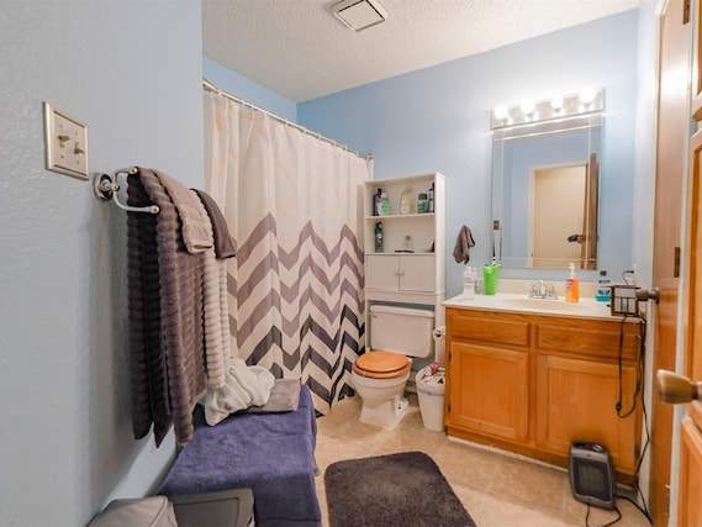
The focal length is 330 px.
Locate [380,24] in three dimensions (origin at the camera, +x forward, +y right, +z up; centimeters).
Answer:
(201, 19, 149)

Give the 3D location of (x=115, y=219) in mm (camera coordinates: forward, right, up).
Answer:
(845, -589, 111)

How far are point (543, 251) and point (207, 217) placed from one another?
80.3 inches

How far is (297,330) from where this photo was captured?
221cm

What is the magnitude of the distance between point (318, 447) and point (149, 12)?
212 cm

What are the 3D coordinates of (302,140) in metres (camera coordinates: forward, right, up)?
(2.23, -0.32, 0.84)

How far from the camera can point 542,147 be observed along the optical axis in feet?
6.92

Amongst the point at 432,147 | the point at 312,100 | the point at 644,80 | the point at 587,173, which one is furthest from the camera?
the point at 312,100

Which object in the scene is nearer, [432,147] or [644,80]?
[644,80]

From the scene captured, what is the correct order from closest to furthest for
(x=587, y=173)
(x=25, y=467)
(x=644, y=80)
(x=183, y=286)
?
(x=25, y=467), (x=183, y=286), (x=644, y=80), (x=587, y=173)

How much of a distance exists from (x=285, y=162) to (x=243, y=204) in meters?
0.41

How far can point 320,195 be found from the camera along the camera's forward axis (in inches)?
94.6

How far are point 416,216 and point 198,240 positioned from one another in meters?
1.82

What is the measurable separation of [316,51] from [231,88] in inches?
28.8

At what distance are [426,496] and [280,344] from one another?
114 cm

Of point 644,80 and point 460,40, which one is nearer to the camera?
point 644,80

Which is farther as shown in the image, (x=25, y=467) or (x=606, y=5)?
(x=606, y=5)

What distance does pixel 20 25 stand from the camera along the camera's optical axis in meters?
0.58

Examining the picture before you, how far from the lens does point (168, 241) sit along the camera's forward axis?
2.66 ft

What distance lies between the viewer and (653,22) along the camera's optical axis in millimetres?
1421

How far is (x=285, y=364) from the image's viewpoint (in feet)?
7.00

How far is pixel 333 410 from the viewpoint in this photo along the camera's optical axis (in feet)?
7.89

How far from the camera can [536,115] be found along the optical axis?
2.10m
